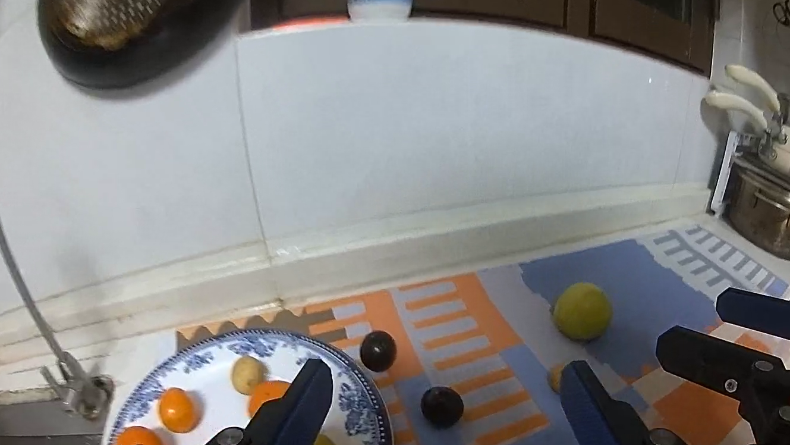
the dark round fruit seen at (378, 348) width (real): 2.7 cm
